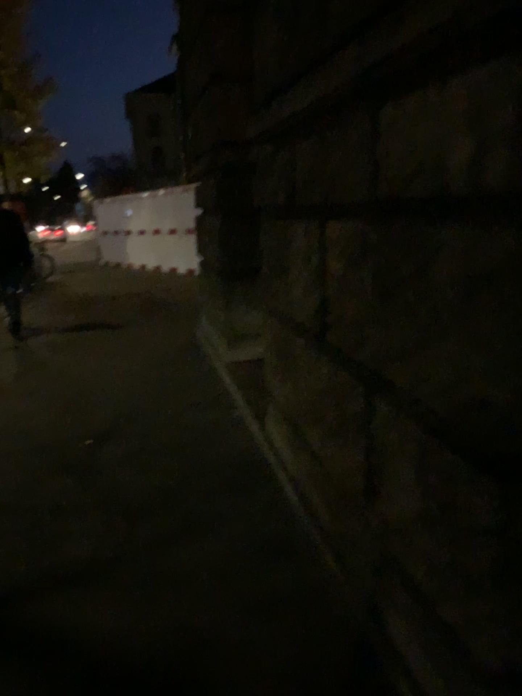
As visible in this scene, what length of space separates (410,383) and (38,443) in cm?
285

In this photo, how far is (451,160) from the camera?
1.27 m

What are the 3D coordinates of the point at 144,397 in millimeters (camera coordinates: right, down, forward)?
(-898, 439, 4523)

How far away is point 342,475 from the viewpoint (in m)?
2.19

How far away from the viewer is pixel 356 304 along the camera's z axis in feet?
6.23

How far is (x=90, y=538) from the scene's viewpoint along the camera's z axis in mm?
2537

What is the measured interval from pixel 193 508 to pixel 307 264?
1264 millimetres

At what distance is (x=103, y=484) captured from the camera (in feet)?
10.0

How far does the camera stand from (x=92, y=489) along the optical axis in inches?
118

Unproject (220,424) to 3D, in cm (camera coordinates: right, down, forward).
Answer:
(-26, 55, 383)

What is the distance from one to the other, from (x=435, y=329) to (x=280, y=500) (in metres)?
1.63

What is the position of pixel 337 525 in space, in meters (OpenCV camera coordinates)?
(0.30, 0.72, 2.27)

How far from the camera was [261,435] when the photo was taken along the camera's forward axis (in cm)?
352

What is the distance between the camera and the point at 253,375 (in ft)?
14.2

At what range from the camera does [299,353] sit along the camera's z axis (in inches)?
104

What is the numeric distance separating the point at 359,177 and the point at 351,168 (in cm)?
9
